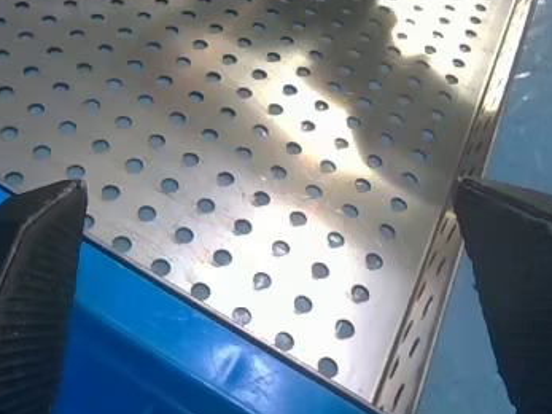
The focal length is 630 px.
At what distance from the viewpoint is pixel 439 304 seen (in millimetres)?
173

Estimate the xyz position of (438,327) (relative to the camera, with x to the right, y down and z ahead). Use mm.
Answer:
(40, 30, 165)

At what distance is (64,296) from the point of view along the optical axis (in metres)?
0.091

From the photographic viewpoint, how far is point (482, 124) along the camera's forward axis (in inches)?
9.88

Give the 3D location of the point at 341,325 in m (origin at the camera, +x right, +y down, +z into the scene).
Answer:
(0.020, 0.038, 0.205)

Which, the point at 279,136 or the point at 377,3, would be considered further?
the point at 377,3

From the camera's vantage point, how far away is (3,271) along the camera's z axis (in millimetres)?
71

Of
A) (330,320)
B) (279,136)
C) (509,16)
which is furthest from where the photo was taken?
(509,16)

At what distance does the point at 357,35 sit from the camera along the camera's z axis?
292 millimetres

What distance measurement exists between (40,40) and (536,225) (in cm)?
22.1

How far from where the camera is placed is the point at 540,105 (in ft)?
0.924

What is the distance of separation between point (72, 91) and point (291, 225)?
99 millimetres

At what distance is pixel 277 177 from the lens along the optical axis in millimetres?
232

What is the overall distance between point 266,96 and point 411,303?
9.9 cm

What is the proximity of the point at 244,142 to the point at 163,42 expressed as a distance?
65 mm

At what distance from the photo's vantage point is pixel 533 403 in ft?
0.274

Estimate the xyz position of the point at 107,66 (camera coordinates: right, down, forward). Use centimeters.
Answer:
(-6.9, -5.7, 24.4)

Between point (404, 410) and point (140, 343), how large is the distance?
0.069 meters

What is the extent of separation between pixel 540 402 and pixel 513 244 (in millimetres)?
20

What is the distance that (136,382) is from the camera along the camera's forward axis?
13.1cm

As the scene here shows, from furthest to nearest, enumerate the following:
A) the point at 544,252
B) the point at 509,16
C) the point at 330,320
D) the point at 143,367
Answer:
the point at 509,16
the point at 330,320
the point at 143,367
the point at 544,252

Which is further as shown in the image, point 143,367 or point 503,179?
point 503,179

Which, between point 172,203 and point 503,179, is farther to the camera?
point 503,179
